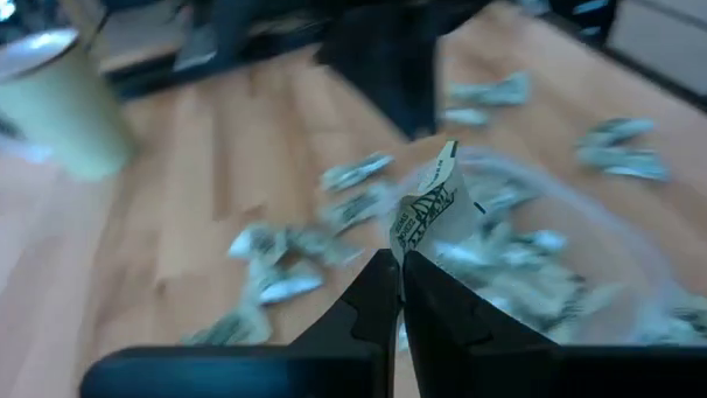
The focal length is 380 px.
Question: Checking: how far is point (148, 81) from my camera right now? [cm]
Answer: roughly 49.6 cm

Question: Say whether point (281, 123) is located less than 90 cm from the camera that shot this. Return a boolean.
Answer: true

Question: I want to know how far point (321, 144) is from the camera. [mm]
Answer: roughly 358 mm

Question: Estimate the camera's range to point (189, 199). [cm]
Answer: roughly 34.1 cm

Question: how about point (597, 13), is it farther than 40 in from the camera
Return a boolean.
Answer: false

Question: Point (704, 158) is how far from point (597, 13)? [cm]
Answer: roughly 42.1 cm

